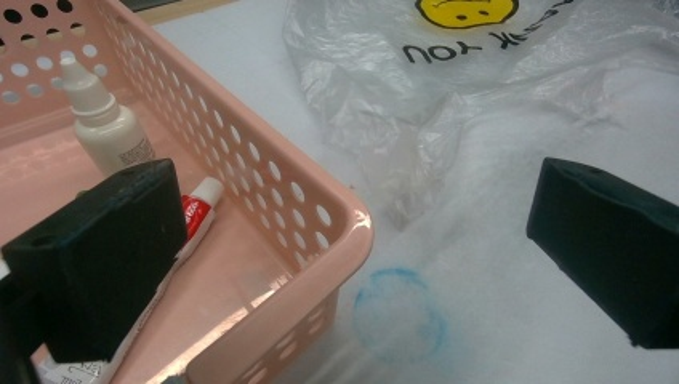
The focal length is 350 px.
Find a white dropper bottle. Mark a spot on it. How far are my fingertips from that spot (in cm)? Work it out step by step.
Where the fingertips would meet: pixel (355, 177), depth ≈ 10.8 cm
White dropper bottle: pixel (109, 132), depth ≈ 17.9 cm
Ahead = object depth - fingertip depth = 17.9 - 10.8 = 7.1 cm
Right of the fingertips ≈ -12.4 cm
Down from the fingertips ≈ -2.7 cm
Distance = √(ahead² + right² + down²) = √(7.1² + (-12.4)² + (-2.7)²) = 14.5 cm
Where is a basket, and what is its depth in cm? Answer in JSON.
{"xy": [215, 304], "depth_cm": 17.2}
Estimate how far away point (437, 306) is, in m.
0.17
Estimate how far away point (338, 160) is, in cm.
24.1
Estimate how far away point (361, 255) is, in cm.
10.0
